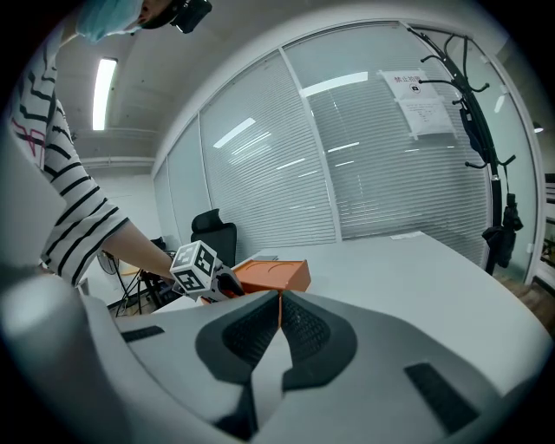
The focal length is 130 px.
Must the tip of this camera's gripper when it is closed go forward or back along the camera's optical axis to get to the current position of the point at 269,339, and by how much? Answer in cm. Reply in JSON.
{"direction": "back", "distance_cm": 3.0}

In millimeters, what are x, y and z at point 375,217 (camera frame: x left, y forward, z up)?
(-531, 636, 36)

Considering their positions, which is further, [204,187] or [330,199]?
[204,187]

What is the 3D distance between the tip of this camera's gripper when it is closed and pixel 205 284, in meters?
0.188

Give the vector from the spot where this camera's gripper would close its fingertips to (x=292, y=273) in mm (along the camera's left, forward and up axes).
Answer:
(-42, 226, -79)

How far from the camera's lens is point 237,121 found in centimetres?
91.8

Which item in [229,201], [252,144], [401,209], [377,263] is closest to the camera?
[377,263]

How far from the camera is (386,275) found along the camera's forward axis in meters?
0.318

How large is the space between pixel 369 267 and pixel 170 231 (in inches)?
107.30

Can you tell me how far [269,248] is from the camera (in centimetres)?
99.2

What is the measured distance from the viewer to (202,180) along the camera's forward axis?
1.226 metres

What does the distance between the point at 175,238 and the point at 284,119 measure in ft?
7.516

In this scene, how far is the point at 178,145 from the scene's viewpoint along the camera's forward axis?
1414 mm

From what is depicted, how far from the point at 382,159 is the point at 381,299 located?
2.256 ft

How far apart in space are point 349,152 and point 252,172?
0.664 metres

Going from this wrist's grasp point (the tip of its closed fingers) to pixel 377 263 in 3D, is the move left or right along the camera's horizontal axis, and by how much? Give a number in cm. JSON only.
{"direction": "right", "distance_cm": 36.2}

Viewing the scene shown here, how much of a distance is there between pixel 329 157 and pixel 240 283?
769 millimetres

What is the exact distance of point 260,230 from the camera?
3.289ft

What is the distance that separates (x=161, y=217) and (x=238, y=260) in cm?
219.1

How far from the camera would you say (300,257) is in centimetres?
65.5

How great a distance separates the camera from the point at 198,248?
236 millimetres

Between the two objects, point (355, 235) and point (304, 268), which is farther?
point (355, 235)

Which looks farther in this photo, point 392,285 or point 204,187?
point 204,187

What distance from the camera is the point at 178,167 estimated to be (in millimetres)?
1464

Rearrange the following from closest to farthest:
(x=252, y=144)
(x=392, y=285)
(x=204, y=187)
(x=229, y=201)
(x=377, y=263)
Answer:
(x=392, y=285) → (x=377, y=263) → (x=252, y=144) → (x=229, y=201) → (x=204, y=187)

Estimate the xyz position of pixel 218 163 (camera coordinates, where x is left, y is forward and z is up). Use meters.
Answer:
(0.570, 1.092, 0.561)

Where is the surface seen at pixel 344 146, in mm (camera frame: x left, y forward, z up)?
(-369, 637, 435)
